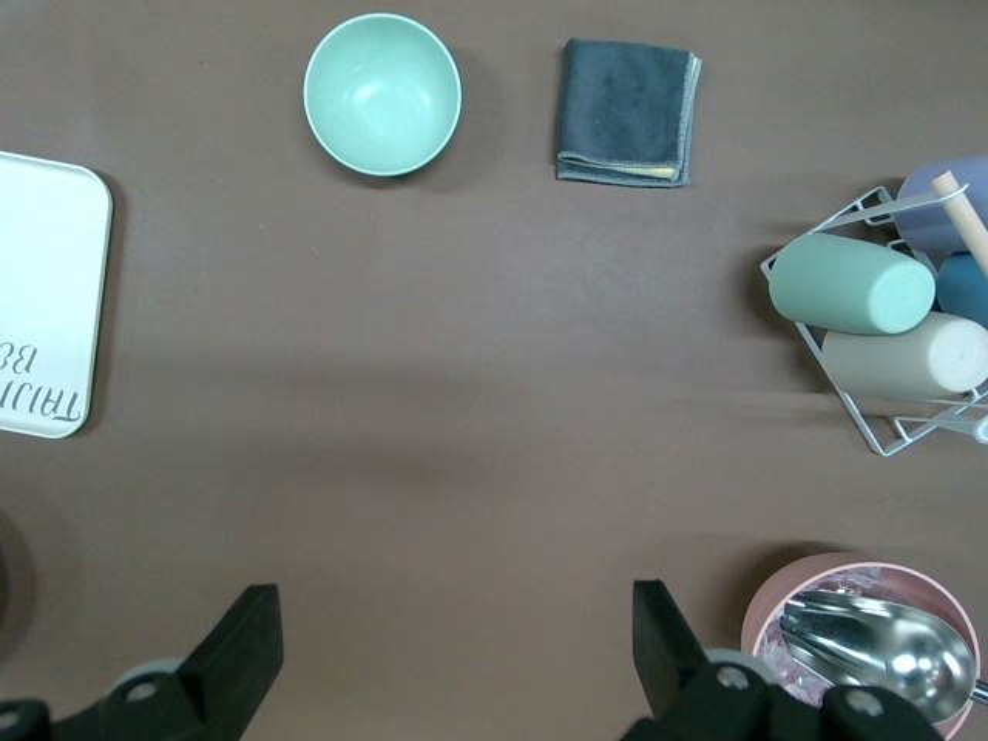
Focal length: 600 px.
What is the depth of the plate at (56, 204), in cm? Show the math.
Physical size ≈ 26.7 cm
Opposite edges: (56, 162), (56, 437)
Size in the image = 437 - 162 = 275 px
Depth = focal length × physical size / size in the image = 600 × 26.7 / 275 = 58.3 cm
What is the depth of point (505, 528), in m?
0.598
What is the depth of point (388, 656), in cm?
61.3
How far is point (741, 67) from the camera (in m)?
0.550
